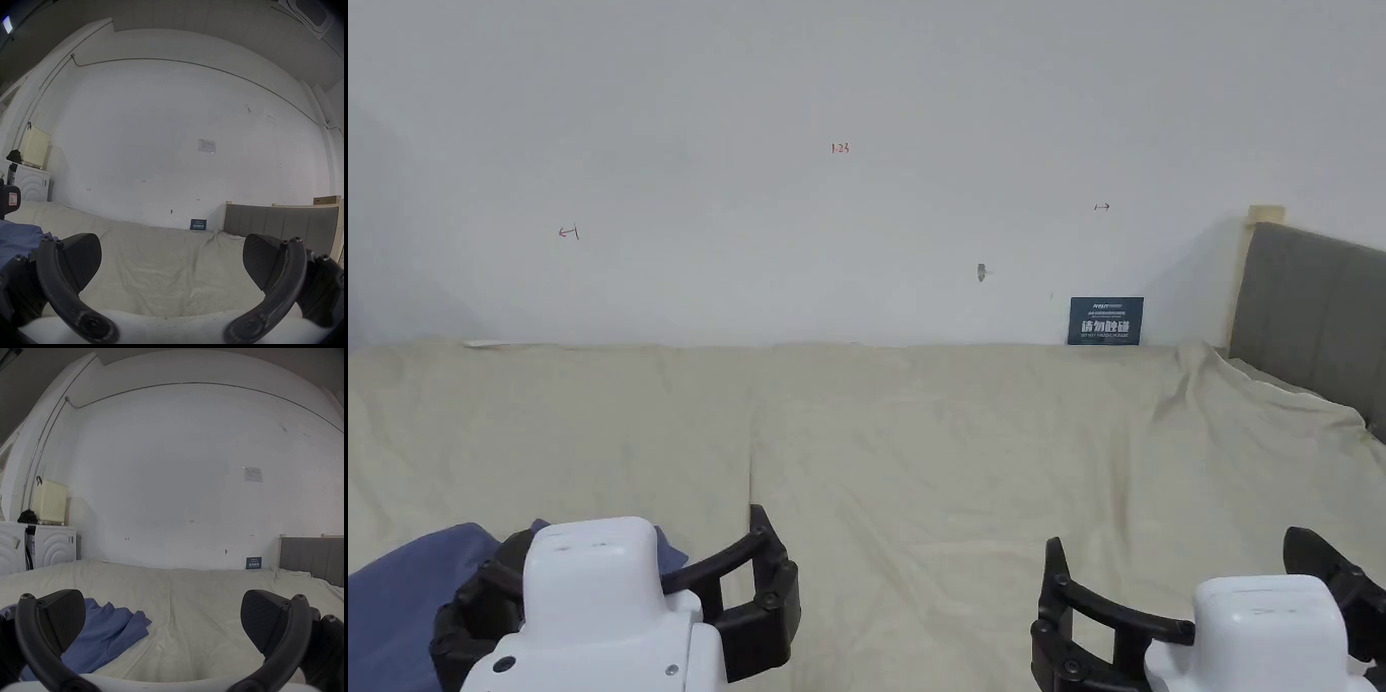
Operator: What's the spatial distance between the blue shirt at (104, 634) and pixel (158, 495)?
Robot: A string stretched from the blue shirt at (104, 634) to pixel (158, 495) would measure 4.0 feet.
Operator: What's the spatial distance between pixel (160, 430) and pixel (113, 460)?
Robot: A string stretched from pixel (160, 430) to pixel (113, 460) would measure 2.2 feet.
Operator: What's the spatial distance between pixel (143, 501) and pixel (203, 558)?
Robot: A string stretched from pixel (143, 501) to pixel (203, 558) would measure 2.6 feet.
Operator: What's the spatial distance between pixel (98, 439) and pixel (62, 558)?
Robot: A string stretched from pixel (98, 439) to pixel (62, 558) would measure 5.2 feet.
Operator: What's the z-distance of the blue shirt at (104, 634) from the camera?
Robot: The depth of the blue shirt at (104, 634) is 1.0 feet.
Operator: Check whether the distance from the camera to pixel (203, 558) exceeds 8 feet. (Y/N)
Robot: N
